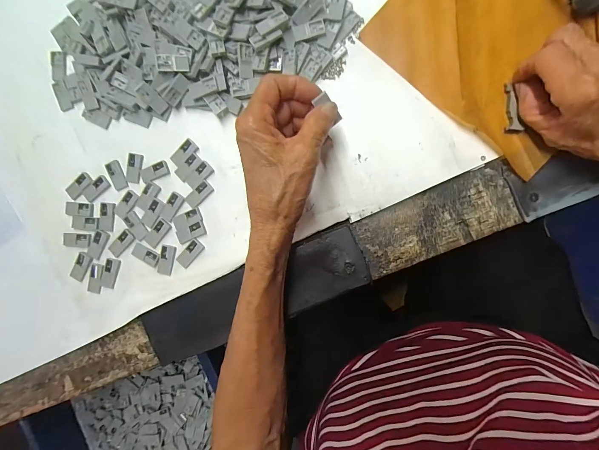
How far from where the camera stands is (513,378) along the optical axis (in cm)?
22.8

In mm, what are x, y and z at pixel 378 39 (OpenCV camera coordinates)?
(72, -169, 266)

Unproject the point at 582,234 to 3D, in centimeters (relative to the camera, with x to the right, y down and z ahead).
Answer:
(76.1, 2.6, 78.4)

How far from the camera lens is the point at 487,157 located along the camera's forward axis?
0.840ft

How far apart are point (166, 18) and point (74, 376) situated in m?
0.364

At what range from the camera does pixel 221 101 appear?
27.0cm

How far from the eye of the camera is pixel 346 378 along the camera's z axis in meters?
0.300

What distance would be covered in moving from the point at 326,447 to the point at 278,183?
0.708 ft

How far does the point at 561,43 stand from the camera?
0.206 metres

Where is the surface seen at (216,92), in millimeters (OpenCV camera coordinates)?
(-76, -121, 265)

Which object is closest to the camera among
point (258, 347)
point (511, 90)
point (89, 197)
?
point (258, 347)

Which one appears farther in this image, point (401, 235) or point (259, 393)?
point (401, 235)

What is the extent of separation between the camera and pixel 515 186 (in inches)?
9.93

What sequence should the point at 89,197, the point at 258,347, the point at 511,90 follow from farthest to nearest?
the point at 89,197 → the point at 511,90 → the point at 258,347

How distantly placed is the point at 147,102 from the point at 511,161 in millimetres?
332

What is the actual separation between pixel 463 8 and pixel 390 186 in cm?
17.2

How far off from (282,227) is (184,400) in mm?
401

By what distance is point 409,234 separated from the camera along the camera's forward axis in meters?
0.265

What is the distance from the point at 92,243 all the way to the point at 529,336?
1.475 ft

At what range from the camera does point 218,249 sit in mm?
276

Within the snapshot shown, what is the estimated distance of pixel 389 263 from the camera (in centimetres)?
26.6

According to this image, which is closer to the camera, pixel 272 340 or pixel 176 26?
pixel 272 340

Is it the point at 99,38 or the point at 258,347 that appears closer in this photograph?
the point at 258,347
